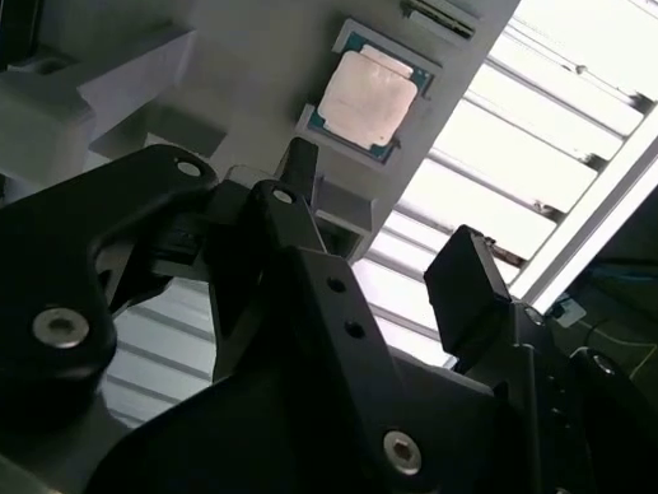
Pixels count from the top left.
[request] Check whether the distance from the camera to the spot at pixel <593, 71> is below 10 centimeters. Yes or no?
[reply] no
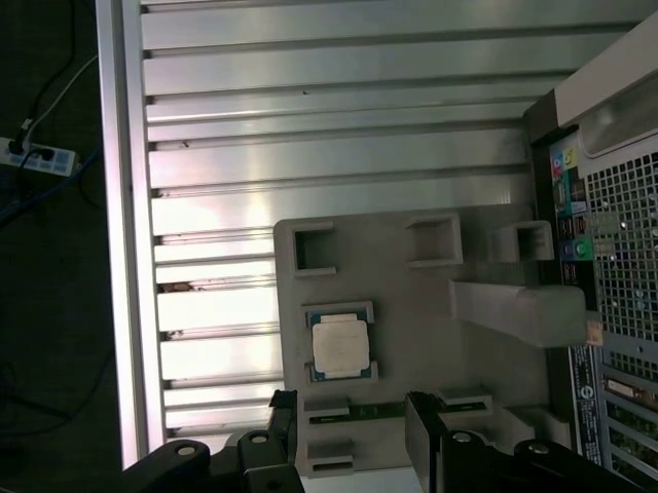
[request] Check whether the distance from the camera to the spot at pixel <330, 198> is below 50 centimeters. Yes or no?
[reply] yes
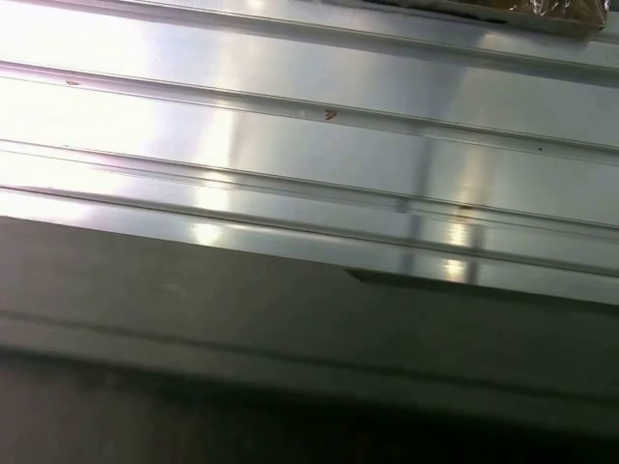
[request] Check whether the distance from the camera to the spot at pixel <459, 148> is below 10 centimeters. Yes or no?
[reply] no
